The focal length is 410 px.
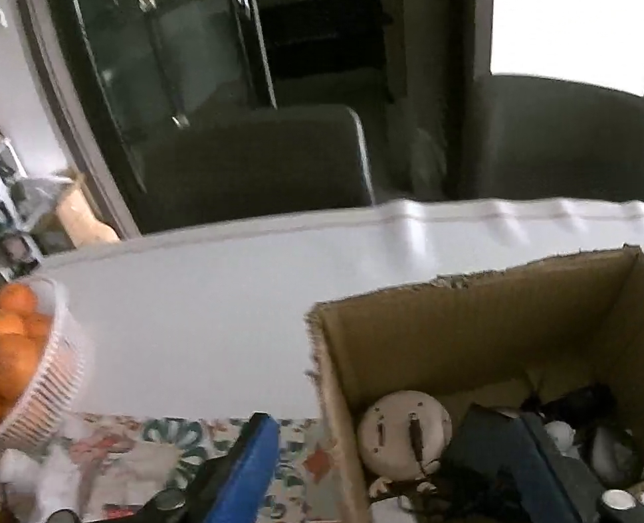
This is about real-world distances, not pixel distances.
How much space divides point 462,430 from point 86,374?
43.3 centimetres

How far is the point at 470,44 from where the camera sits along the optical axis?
1109 millimetres

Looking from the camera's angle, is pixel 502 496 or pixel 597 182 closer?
pixel 502 496

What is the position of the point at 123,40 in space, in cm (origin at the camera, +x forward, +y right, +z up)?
(123.2, -76.7, 83.1)

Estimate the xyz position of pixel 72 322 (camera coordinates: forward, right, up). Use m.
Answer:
(0.462, -0.331, -0.066)

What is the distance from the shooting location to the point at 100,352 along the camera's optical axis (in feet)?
1.49

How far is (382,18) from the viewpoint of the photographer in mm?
1272

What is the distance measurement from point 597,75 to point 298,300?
4.337 feet

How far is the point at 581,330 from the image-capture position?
28.0 cm

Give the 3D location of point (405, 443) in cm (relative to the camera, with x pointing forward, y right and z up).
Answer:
(26.2, 5.6, -12.8)

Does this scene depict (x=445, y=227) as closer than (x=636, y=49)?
Yes

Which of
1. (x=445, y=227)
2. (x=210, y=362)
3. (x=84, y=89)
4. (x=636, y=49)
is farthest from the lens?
(x=84, y=89)

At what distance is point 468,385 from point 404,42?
1.35 m

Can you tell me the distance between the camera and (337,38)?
275.6 cm

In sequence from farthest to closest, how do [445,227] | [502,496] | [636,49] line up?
[636,49], [445,227], [502,496]

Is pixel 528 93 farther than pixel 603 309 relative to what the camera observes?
Yes

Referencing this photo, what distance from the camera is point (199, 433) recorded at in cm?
35.4

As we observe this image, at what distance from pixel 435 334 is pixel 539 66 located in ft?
4.10

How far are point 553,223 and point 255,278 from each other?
1.273 ft

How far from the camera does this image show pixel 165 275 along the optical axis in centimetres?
53.4

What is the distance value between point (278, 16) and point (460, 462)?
10.360 ft

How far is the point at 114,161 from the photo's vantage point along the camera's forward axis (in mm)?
1577

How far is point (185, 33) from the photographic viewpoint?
1228 millimetres
